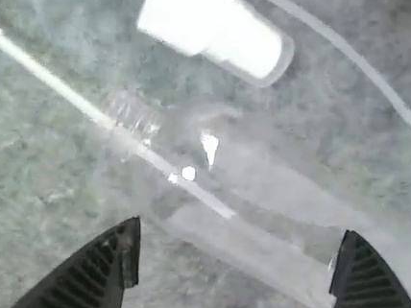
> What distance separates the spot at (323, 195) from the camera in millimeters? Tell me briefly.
168 mm or so.
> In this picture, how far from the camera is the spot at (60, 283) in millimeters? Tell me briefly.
Depth: 100 mm.
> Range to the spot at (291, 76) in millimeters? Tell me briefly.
Estimated at 148 mm.
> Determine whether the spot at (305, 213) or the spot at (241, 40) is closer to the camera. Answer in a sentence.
The spot at (241, 40) is the nearer one.
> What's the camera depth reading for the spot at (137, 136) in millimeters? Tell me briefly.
Roughly 149 mm.
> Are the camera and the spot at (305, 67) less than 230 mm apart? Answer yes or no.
Yes
